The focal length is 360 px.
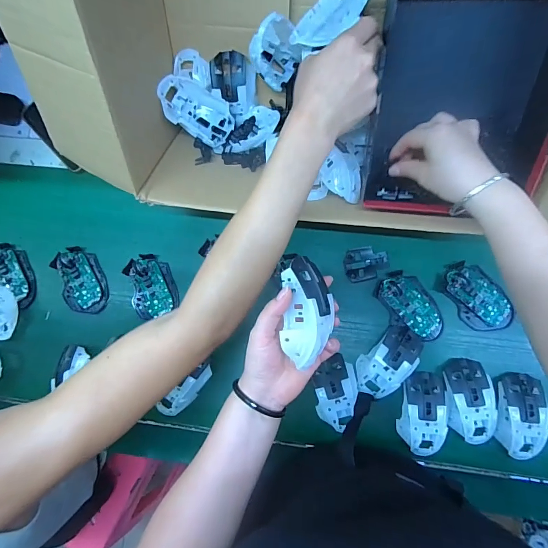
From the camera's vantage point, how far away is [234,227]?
36.2 centimetres

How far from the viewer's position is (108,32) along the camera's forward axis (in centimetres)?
38.3

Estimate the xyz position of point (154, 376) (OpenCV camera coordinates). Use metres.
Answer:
(-0.118, 0.101, 0.351)

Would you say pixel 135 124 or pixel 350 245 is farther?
pixel 350 245

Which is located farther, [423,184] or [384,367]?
[384,367]

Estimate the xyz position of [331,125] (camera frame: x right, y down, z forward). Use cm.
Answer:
(5.7, -14.9, 35.5)

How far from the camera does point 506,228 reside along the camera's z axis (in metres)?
0.327

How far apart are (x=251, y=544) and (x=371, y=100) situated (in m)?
0.402

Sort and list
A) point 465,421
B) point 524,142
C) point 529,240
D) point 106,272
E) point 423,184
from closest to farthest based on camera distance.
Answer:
point 529,240 < point 423,184 < point 524,142 < point 465,421 < point 106,272

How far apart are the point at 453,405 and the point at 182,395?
39.6 cm

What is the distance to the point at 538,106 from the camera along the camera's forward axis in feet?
1.380

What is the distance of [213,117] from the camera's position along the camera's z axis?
0.548 m

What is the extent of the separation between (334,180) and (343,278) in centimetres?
17.9

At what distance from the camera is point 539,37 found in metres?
0.400

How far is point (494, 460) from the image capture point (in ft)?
1.708

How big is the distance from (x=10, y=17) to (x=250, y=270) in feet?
1.327

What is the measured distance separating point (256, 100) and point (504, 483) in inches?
27.26

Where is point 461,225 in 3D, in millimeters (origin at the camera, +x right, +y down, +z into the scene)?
(230, -60, 436)

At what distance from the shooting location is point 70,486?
1.682 feet

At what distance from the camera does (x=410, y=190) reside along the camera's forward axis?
45.2 centimetres

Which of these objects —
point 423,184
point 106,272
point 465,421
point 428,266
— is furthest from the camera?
point 106,272

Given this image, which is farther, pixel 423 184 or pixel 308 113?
pixel 423 184

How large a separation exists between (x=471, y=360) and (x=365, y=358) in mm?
154
